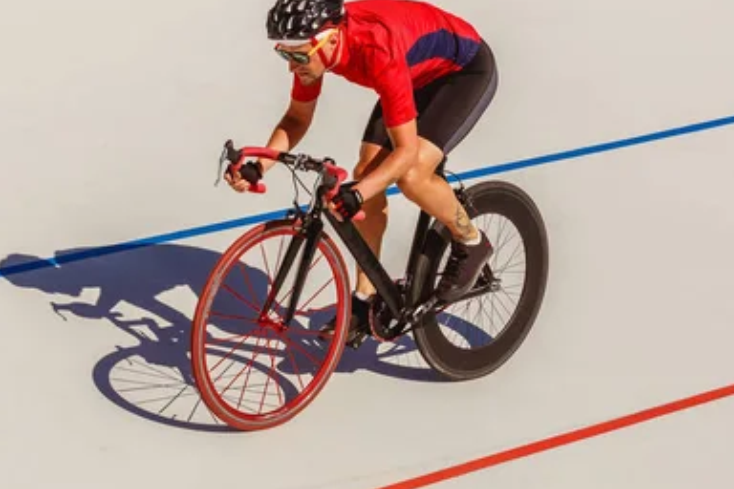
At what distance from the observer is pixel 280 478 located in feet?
33.2

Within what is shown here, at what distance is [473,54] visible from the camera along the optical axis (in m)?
10.6

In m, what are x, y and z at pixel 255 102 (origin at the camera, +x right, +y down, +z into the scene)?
(-0.57, -0.73, 14.77)

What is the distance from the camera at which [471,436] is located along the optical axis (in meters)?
10.6

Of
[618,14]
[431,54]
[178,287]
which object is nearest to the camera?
[431,54]

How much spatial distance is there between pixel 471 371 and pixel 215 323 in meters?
1.08

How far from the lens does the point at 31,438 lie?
10.4m

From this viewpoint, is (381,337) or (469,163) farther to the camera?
(469,163)

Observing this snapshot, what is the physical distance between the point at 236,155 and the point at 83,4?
6.79 metres

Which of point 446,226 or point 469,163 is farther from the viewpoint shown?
point 469,163

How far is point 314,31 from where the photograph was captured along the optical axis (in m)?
9.21

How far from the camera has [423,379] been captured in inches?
441

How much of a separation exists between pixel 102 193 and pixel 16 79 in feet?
6.05

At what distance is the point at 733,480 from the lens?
34.0ft

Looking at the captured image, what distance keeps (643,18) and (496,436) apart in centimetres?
640

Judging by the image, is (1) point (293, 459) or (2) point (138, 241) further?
(2) point (138, 241)

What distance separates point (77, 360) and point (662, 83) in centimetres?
519

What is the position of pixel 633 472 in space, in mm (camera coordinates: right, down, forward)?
(950, 814, 10347)

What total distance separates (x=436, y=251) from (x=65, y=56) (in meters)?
5.05

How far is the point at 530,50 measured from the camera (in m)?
15.9

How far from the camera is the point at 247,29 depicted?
15936 mm

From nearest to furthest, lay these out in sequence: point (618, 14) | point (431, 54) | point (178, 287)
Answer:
1. point (431, 54)
2. point (178, 287)
3. point (618, 14)

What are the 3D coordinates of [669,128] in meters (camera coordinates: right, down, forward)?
(1.52, -0.58, 14.54)
